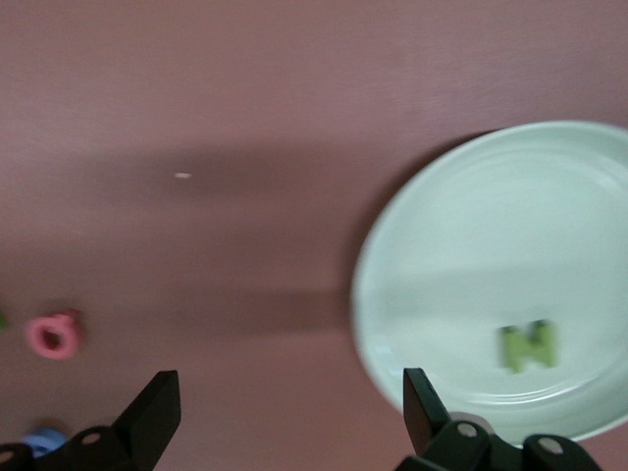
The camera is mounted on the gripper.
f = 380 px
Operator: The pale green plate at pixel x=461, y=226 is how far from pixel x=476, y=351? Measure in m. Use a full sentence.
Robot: The real-world distance between pixel x=476, y=351 and the pale green plate at pixel x=461, y=226 is approximately 0.083 meters.
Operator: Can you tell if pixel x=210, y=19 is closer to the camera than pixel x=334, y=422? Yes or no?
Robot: Yes.
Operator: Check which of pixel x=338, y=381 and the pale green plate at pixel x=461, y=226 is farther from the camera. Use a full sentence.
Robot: Measured from the camera, the farther of pixel x=338, y=381 and the pale green plate at pixel x=461, y=226 is pixel x=338, y=381.
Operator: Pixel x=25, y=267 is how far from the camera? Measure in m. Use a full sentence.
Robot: In camera coordinates, pixel x=25, y=267 has a depth of 0.251 meters.
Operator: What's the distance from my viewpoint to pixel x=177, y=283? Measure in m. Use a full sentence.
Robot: The distance from the camera to pixel x=177, y=283 is 0.247 meters.
